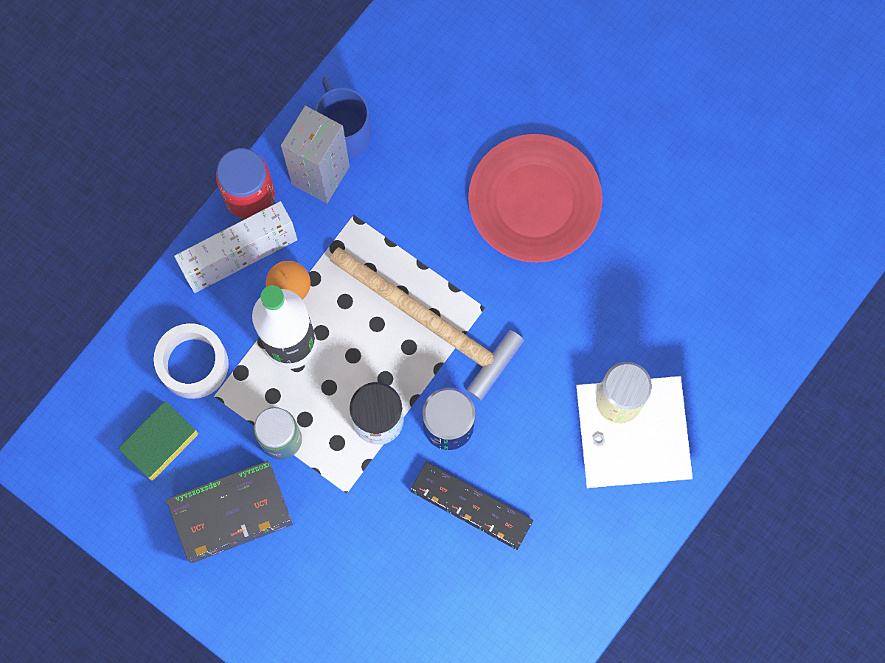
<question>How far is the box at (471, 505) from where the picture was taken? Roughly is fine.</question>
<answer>2.6 m</answer>
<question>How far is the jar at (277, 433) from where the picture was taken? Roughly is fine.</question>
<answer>2.5 m</answer>
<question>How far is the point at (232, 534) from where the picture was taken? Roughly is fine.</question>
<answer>2.5 m</answer>
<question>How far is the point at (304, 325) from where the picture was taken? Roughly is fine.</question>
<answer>2.5 m</answer>
